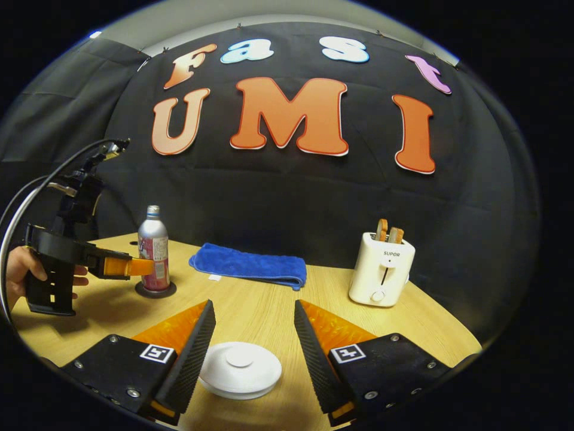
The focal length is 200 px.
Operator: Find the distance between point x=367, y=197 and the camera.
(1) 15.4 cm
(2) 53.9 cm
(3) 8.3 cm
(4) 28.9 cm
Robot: 2
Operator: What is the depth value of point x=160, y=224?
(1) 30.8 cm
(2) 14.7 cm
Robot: 1
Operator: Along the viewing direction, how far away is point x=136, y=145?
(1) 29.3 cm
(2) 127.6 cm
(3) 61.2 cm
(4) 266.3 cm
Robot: 3
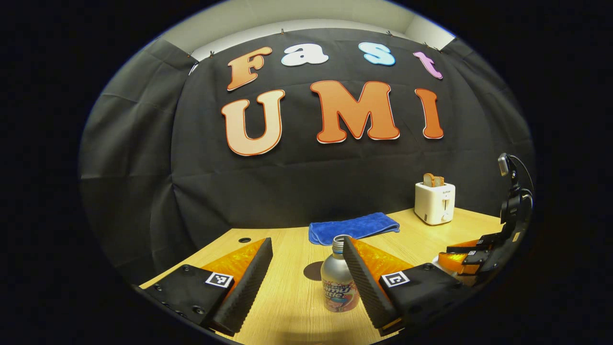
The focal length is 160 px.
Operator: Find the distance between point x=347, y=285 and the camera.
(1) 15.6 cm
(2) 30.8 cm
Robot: 1
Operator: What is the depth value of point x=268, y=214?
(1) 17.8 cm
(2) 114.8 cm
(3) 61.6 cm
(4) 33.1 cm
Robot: 3
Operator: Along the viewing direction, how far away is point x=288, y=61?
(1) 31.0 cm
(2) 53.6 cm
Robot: 2
